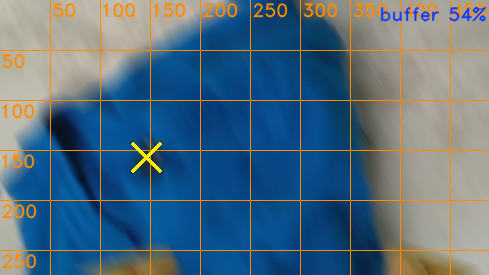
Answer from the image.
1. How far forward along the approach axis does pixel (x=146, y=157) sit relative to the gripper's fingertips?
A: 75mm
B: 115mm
B: 115mm
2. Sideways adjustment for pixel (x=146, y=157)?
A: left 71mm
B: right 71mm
A: left 71mm
